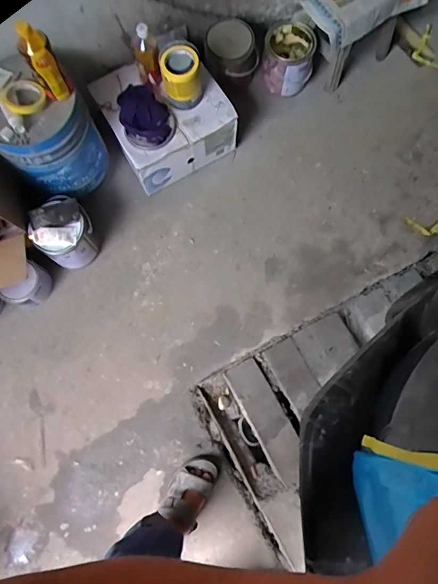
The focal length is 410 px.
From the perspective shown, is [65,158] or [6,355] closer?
[65,158]

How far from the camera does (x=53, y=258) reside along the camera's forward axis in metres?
1.048

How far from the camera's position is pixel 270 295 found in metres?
1.219

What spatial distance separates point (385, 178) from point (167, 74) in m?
0.735

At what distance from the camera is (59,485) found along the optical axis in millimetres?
1079

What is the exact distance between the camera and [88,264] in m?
1.177

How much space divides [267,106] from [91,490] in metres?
1.292

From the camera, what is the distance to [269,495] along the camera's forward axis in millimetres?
1101

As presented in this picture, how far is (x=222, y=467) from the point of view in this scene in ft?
3.662

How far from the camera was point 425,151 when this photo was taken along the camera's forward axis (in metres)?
1.327

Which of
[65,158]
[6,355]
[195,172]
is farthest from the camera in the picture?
[195,172]

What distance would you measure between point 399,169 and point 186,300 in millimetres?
804

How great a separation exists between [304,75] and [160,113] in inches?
20.86

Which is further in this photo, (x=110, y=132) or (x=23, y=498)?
(x=110, y=132)

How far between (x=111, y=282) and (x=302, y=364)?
59.7 cm

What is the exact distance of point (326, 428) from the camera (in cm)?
61.5

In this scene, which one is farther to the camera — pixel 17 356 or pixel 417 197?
pixel 417 197

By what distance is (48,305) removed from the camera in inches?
45.54

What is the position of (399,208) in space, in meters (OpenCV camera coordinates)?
(0.568, -0.264, 1.282)

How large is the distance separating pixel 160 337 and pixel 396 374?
28.01 inches

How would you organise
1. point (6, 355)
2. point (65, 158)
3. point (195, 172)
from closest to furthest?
point (65, 158) → point (6, 355) → point (195, 172)

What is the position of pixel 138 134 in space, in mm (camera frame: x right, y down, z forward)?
(-221, -432, 1120)

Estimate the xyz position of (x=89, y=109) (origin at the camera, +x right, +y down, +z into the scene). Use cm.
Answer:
(-32.8, -46.1, 102.8)
